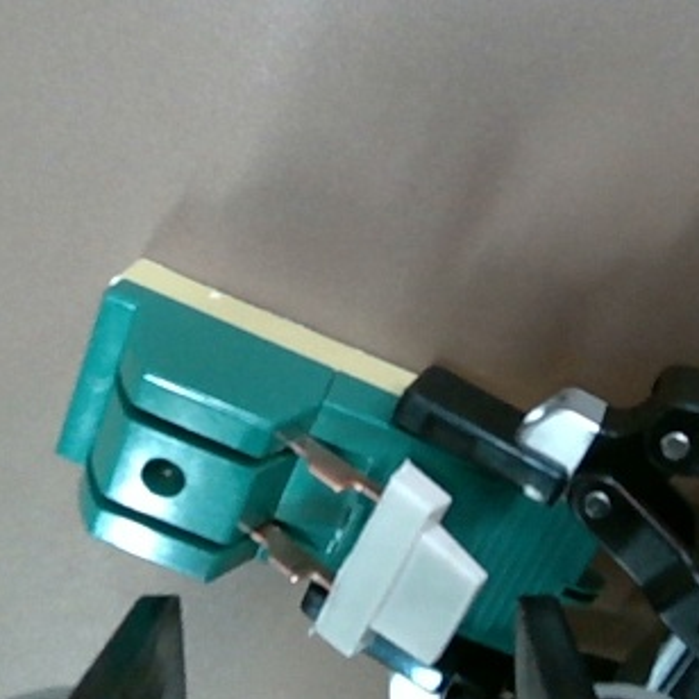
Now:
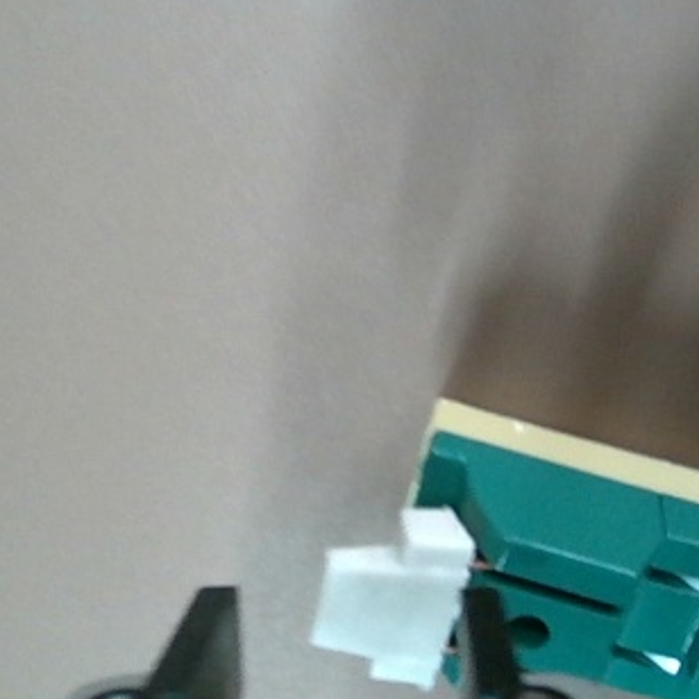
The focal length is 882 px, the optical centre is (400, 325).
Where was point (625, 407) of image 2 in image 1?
[324, 289]
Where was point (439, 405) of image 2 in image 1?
[139, 262]
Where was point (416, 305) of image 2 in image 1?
[125, 155]
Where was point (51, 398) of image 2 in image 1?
out of view
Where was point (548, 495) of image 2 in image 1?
[211, 349]
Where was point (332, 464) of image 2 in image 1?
[29, 317]
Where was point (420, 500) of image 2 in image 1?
[89, 344]
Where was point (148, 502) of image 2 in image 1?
out of view
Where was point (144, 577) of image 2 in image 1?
out of view
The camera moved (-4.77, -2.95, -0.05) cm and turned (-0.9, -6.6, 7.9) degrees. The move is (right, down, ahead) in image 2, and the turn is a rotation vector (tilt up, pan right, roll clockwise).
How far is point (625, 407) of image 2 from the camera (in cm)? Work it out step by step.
Same point in image 1: (324, 289)
Lens distortion: small
Corrected for the turn = (324, 289) rotated by (0.9, 6.6, -7.9) degrees = (420, 279)
Disparity in x = 420 - 625 = -205 px
Pixels from centre = 420 - 400 = 20 px
Depth = (focal length * move right - pixels from centre * move ahead) / disparity = (882 * (-4.77) - 20 * (-0.05)) / (-205) = (-4207.14 - (-1)) / (-205) = -4206.14 / (-205) = 20.5 cm
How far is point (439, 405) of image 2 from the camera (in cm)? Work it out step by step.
Same point in image 1: (139, 262)
Lens distortion: small
Corrected for the turn = (139, 262) rotated by (0.9, 6.6, -7.9) degrees = (239, 279)
Disparity in x = 239 - 439 = -200 px
Pixels from centre = 239 - 400 = -161 px
Depth = (focal length * move right - pixels from centre * move ahead) / disparity = (882 * (-4.77) - (-161) * (-0.05)) / (-200) = (-4207.14 - 8.05) / (-200) = -4215.19 / (-200) = 21.1 cm
